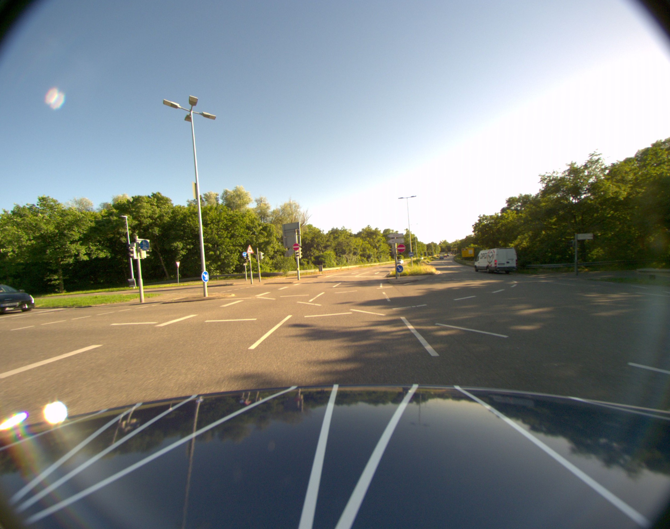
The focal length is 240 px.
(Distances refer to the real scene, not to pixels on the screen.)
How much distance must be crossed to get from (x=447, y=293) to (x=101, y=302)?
1866 centimetres

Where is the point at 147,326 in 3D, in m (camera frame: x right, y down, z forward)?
(-5.80, 1.84, 7.22)

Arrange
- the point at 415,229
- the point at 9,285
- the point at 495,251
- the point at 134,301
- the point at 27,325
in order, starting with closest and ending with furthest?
the point at 27,325, the point at 134,301, the point at 495,251, the point at 9,285, the point at 415,229

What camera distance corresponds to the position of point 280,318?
7816 millimetres

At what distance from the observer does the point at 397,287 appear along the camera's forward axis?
14928mm

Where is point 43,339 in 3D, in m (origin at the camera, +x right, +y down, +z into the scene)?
(-7.86, 1.95, 6.31)

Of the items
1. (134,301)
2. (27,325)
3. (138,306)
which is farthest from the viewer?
(134,301)

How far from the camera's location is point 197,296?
14740mm

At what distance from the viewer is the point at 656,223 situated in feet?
48.3

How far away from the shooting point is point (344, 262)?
57276 mm

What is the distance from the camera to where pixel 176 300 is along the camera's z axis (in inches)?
538

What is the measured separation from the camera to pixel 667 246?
22.0m

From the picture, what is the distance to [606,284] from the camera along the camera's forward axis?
41.8 feet

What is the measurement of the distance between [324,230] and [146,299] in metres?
46.1

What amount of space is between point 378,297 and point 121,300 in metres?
15.0

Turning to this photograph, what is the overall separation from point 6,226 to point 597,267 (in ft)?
217

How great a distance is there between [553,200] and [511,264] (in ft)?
25.4

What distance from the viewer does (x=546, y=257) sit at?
24.0 meters

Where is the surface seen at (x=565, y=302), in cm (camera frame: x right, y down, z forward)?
(808, 123, 828)

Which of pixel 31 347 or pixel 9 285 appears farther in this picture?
pixel 9 285

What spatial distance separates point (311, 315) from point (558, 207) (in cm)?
2613
